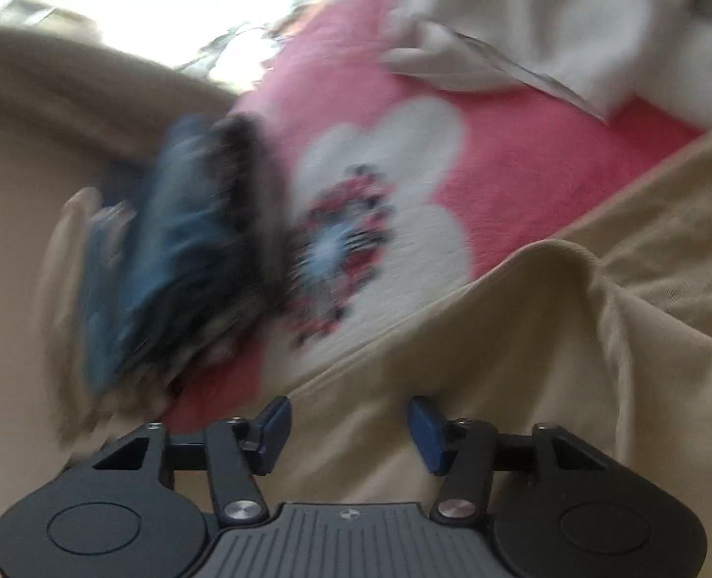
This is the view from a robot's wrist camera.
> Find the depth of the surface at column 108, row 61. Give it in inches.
39.3
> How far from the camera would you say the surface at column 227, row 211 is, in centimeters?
26.8
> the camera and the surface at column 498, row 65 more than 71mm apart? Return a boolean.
true
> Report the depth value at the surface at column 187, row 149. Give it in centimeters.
30.9
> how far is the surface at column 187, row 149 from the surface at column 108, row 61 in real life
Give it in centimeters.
133.2
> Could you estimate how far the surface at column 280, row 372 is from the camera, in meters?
0.267
